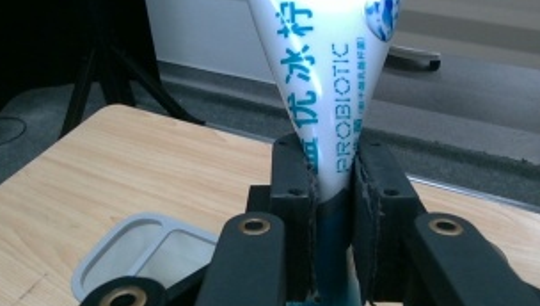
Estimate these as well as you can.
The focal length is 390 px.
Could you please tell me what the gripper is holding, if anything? The gripper is holding a white tube with blue-green lettering.
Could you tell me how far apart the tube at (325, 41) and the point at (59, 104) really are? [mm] 1813 mm
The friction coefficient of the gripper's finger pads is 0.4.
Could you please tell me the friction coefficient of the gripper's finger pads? 0.4
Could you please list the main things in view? Black gripper, white printed tube, wooden table, grey divided tray, black stand legs
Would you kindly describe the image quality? Slightly soft and grainy, with muted lighting
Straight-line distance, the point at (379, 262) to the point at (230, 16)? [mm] 1502 mm
